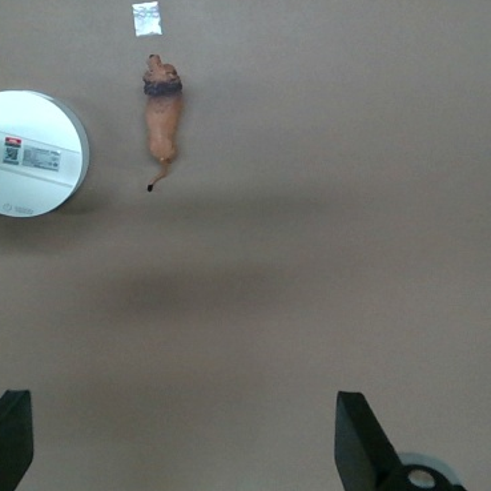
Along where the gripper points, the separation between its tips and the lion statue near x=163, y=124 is 31 centimeters.
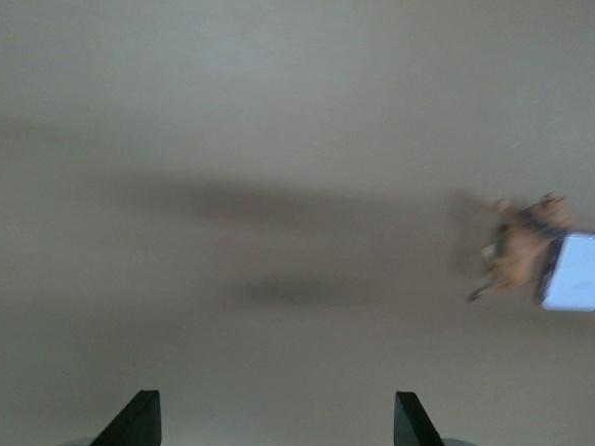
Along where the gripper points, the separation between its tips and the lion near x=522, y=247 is 21 centimeters.
